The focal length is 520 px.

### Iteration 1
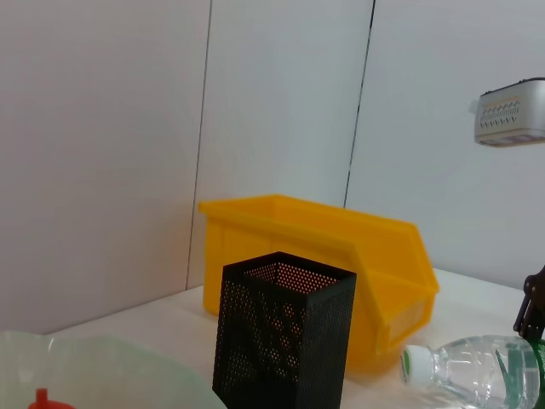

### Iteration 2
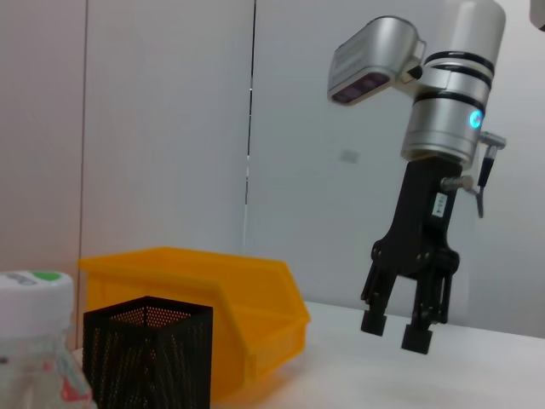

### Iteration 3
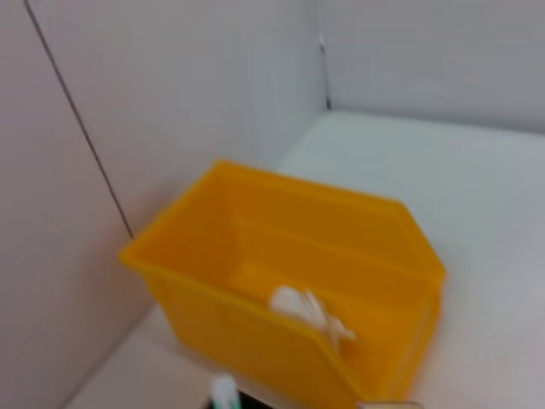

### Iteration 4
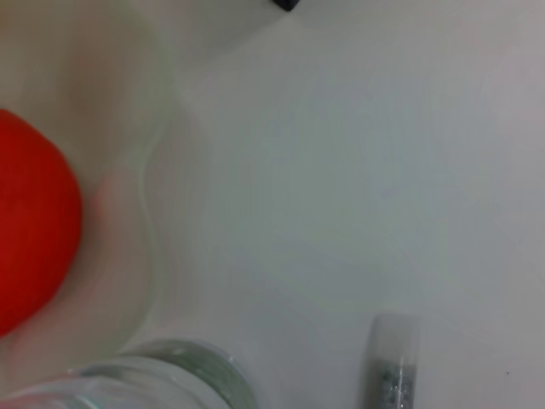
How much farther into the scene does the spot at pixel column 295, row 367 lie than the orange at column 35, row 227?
Roughly 2.8 cm
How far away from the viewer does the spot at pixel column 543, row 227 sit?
Roughly 20.6 cm
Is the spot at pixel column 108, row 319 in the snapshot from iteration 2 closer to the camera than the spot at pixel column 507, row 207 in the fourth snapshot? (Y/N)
N
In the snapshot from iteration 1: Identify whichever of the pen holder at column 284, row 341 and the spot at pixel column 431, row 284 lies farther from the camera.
The spot at pixel column 431, row 284
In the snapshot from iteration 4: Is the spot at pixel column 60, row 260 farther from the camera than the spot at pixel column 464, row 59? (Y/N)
N
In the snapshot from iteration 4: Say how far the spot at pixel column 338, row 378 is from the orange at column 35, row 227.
Roughly 12.0 cm
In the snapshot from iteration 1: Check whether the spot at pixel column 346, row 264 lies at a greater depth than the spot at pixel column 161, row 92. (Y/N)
N
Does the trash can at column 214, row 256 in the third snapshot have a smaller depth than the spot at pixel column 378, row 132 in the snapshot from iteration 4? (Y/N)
N
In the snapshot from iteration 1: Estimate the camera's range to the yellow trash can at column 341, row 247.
Roughly 43.4 cm
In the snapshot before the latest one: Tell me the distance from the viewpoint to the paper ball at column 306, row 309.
Roughly 43.7 cm
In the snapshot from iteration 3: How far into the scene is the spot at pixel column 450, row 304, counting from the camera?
Roughly 46.0 cm
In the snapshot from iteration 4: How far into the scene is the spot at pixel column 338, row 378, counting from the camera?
Roughly 19.6 cm
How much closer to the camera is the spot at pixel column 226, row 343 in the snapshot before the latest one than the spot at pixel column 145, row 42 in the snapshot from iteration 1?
7.8 cm
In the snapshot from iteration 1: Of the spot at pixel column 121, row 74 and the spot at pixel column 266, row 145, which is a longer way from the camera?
The spot at pixel column 266, row 145
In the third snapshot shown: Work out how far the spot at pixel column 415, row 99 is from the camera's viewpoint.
Roughly 69.9 cm
